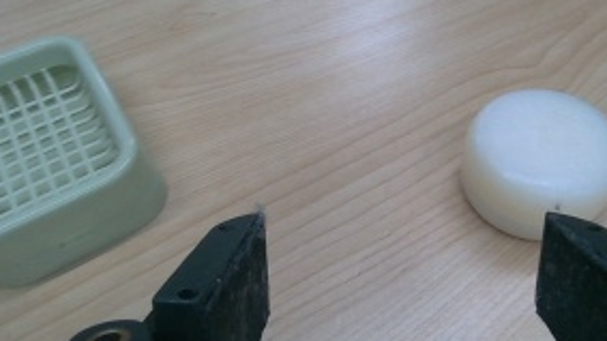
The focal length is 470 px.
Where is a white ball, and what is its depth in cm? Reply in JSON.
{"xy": [545, 151], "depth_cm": 18.9}
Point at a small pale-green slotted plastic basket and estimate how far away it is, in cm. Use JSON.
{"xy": [41, 185], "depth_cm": 21.0}
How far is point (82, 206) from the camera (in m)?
0.190
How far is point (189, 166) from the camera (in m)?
0.238
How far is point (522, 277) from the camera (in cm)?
19.8
